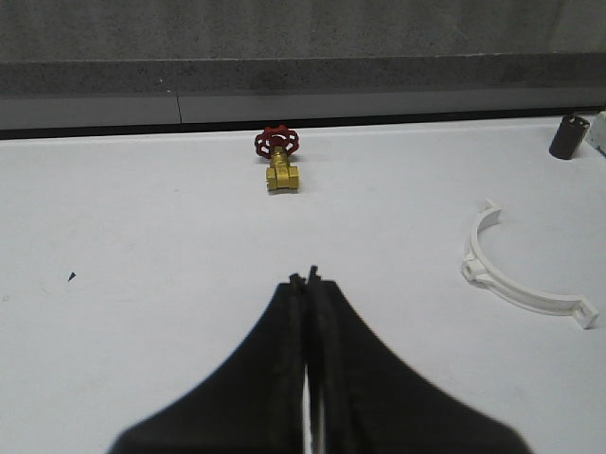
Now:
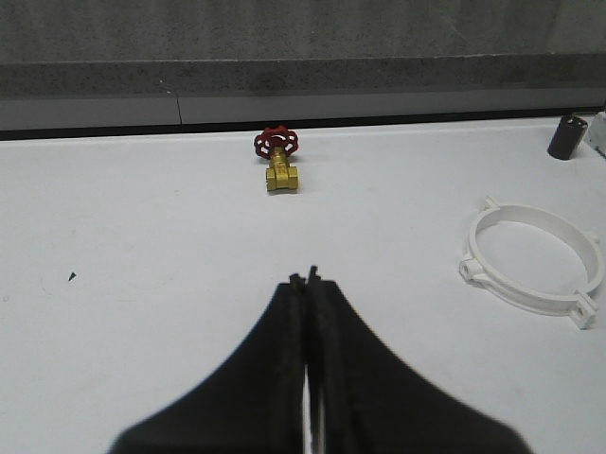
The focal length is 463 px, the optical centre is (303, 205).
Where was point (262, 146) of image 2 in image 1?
[263, 145]
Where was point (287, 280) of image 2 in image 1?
[287, 280]
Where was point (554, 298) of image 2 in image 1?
[556, 298]
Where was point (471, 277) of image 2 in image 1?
[473, 278]
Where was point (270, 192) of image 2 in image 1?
[270, 192]
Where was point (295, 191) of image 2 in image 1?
[296, 191]
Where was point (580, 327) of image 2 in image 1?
[584, 327]
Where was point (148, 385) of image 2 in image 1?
[148, 386]
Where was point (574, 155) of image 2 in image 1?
[575, 155]
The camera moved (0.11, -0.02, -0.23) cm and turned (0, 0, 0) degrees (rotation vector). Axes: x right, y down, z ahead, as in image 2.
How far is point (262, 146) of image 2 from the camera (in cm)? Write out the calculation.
In image 1: (263, 145)
Lens distortion: small
Without the rotation = (263, 145) rotated by (0, 0, 0) degrees = (263, 145)
Shift in x = 263 - 262 = 1 px, too small to triangulate
Estimated depth ~ 54.0 cm
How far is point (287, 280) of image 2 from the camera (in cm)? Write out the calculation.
In image 1: (287, 280)
Lens distortion: small
Without the rotation = (287, 280) rotated by (0, 0, 0) degrees = (287, 280)
Shift in x = 287 - 287 = 0 px, too small to triangulate
Estimated depth ~ 41.9 cm
